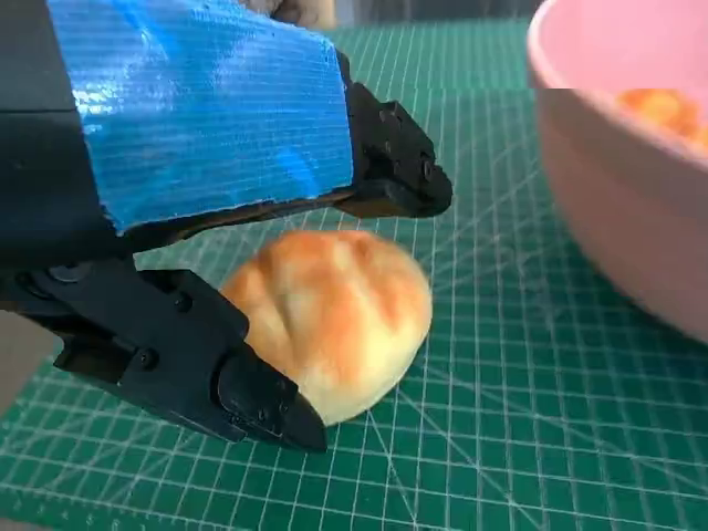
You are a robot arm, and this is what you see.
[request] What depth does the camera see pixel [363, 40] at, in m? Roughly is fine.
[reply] About 0.38m
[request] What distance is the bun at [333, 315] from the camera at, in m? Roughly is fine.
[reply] About 0.13m
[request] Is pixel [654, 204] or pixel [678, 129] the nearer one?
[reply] Pixel [654, 204]
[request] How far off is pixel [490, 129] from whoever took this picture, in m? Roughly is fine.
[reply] About 0.26m
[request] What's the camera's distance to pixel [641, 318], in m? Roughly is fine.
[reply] About 0.17m
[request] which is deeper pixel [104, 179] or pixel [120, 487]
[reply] Pixel [120, 487]
